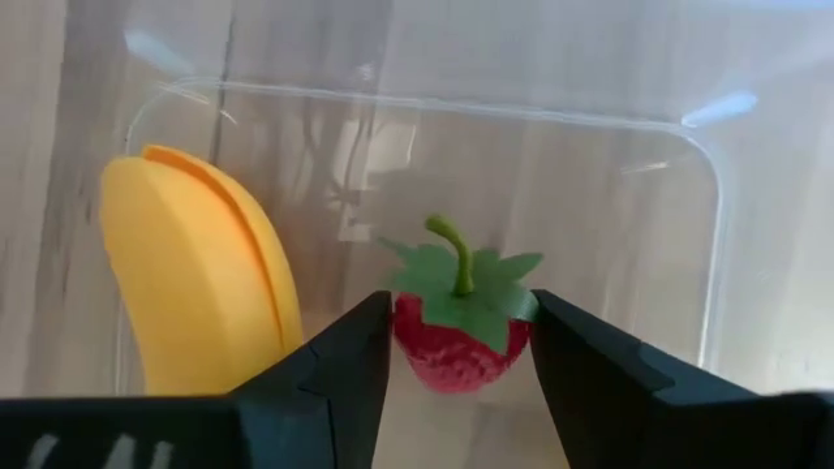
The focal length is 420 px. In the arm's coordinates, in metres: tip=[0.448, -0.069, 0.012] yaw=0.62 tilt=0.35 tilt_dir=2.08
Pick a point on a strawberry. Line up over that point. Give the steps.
Strawberry: pixel (460, 325)
Where the gripper would land: (461, 308)
Error right in the image ≈ -0.003 m
Error up in the image ≈ 0.000 m
Image right, in the arm's axes = (cos(yaw), sin(yaw)) = (cos(0.62), sin(0.62)) = (0.814, 0.581)
Image up, in the arm's axes = (-sin(yaw), cos(yaw)) = (-0.581, 0.814)
Move = error right × image right + error up × image up = -0.003 × (0.814, 0.581) + 0.000 × (-0.581, 0.814) = (-0.002, -0.002) m
Goal = tip + move = (0.448, -0.069) + (-0.002, -0.002) = (0.446, -0.071) m
Distance to move = √((-0.002)² + (-0.002)²) = 0.003 m
Lined up before the move (within 0.02 m)? 0.003 < 0.02, so yes
